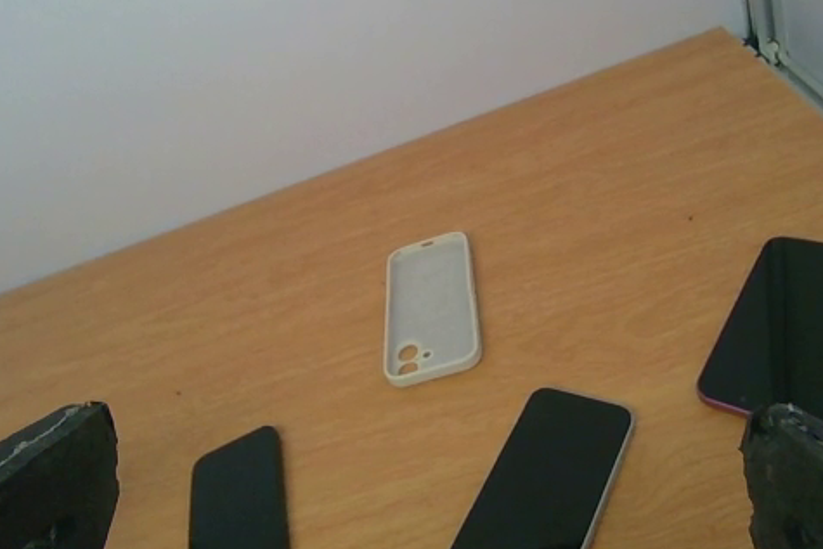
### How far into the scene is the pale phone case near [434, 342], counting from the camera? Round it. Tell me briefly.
It's roughly 0.52 meters from the lens.

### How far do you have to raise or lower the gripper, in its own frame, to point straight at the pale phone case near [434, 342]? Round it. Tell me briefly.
Move the gripper 0.25 meters down.

